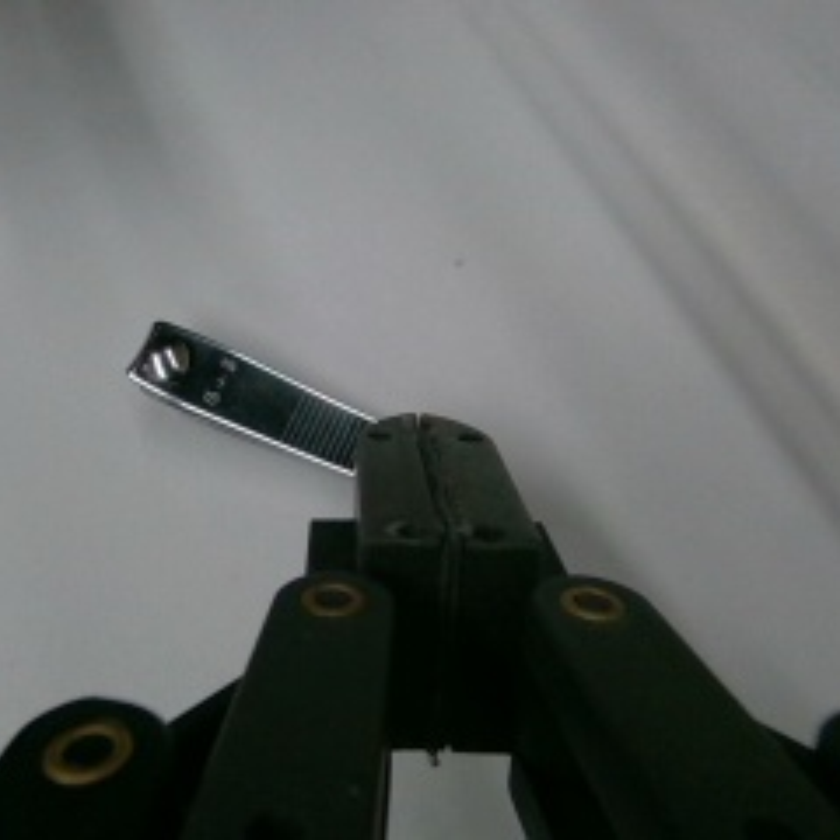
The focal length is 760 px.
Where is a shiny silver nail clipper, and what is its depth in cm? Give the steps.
Position in the image: (250, 404)
Edge pixels: (235, 431), (264, 367)
Apparent size = sqrt((264 - 235)**2 + (431 - 367)**2) = 70 px
Physical size ~ 1.2 cm
Depth = focal length * physical size / apparent size = 760 * 1.2 / 70 = 13.0 cm
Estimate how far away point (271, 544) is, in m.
0.125
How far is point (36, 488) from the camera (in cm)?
13.9
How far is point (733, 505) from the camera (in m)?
0.110
